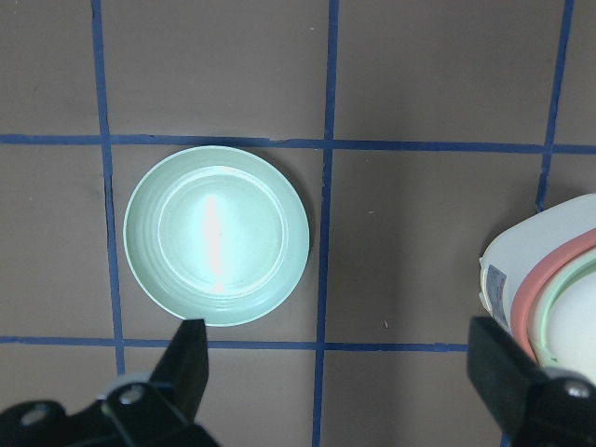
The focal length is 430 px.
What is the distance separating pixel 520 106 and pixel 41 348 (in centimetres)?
61.3

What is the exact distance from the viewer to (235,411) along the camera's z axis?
51.8 cm

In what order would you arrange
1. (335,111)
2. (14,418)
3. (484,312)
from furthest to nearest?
(484,312), (335,111), (14,418)

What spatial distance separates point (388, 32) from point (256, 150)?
7.46 inches

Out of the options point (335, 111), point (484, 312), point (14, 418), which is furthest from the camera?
point (484, 312)

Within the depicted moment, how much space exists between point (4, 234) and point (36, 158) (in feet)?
0.314

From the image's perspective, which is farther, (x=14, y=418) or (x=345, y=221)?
(x=345, y=221)

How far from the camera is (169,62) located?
0.462 m

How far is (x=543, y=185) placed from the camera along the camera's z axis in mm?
484

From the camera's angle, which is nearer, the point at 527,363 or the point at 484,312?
the point at 527,363

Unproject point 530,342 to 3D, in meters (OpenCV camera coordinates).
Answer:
(0.189, 0.099, 0.357)

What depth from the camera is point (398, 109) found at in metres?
0.471

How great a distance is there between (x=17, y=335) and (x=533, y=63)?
0.661 metres

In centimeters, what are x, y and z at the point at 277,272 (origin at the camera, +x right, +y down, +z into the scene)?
(-2.9, 5.7, 49.1)

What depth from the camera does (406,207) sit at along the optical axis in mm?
486

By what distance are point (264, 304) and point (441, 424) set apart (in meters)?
0.263

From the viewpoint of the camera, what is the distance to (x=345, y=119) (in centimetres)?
47.2

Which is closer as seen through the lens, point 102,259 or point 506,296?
point 506,296

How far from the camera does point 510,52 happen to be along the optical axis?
46.4 cm

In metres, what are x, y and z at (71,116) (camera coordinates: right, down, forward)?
(-0.252, -0.116, 0.469)

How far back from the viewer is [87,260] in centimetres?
49.2

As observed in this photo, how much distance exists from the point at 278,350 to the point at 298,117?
0.884 feet

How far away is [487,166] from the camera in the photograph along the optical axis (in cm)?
48.0
